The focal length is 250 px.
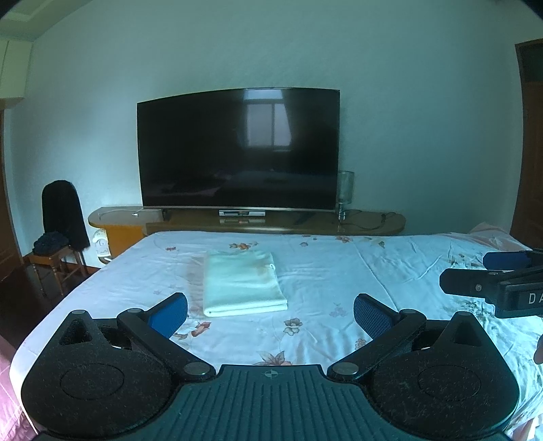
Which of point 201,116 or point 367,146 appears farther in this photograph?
point 367,146

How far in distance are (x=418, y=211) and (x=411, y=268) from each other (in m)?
1.116

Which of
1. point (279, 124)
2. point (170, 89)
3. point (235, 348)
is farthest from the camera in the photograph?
point (170, 89)

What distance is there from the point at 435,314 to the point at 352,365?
0.591 metres

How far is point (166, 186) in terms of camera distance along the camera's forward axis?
4.715 feet

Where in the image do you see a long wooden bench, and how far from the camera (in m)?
(272, 224), 1.398 m

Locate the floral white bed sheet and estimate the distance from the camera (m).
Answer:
(339, 271), 0.707 m

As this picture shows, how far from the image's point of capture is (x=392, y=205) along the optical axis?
5.327ft

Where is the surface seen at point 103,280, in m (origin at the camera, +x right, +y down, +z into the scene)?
(-0.457, 0.121, 0.577)

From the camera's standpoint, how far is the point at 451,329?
0.222ft

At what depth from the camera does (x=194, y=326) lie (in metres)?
0.470

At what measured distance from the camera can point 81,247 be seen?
1780 mm

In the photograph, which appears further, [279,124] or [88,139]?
[88,139]

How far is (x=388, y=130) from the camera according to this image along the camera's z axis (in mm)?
1460

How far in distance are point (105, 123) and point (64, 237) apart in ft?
3.432

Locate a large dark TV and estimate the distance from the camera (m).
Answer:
(238, 149), 1.340 m

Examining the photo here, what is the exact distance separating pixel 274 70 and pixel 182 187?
0.940 meters

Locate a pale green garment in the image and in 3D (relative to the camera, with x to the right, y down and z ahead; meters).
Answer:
[243,283], at (-0.071, 0.117, 0.620)

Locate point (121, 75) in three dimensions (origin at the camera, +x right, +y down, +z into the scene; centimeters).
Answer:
(-115.1, -123.7, 140.9)

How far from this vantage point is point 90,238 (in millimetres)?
1847

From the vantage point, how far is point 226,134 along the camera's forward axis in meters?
1.313
